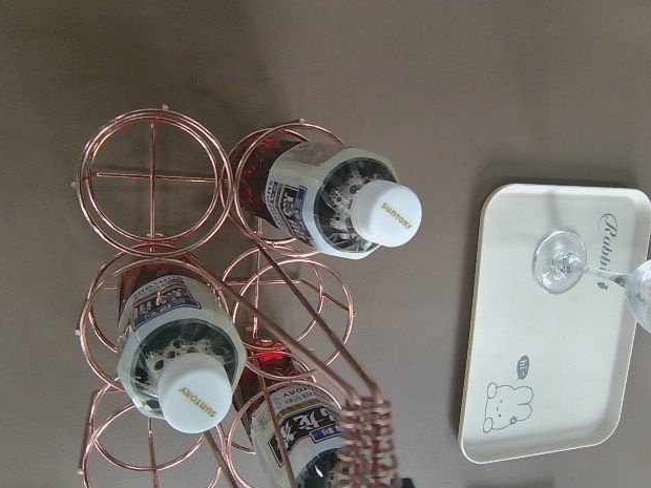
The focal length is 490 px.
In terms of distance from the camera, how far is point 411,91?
0.45 metres

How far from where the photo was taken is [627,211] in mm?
547

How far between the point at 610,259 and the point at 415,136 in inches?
11.11

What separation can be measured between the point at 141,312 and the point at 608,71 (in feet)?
1.68

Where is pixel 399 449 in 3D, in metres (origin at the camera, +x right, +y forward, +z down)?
(0.078, 0.513, 0.217)

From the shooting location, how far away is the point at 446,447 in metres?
0.53

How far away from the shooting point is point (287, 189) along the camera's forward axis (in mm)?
294

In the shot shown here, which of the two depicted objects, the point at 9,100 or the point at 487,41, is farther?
the point at 487,41

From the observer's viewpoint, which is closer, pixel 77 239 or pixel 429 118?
pixel 77 239

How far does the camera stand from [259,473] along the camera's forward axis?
469mm

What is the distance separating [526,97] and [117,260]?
0.41 metres

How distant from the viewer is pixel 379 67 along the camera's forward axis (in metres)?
0.44

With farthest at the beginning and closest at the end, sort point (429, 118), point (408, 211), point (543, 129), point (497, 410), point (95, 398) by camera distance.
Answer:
point (497, 410)
point (543, 129)
point (429, 118)
point (95, 398)
point (408, 211)

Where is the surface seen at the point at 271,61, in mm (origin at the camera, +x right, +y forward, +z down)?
(-45, 408, -152)

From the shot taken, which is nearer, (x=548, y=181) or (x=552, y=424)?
(x=548, y=181)

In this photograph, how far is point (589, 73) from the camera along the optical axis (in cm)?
50.4

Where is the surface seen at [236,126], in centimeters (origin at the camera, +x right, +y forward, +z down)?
(-7.4, 40.8, -9.8)

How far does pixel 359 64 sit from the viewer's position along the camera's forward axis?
0.43 metres

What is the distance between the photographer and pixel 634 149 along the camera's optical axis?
53.8 cm

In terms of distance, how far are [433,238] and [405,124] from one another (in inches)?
4.49

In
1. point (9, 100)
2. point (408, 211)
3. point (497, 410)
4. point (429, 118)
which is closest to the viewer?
point (408, 211)

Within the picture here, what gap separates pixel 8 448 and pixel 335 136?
0.38 m

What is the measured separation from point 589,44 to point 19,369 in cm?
60.8
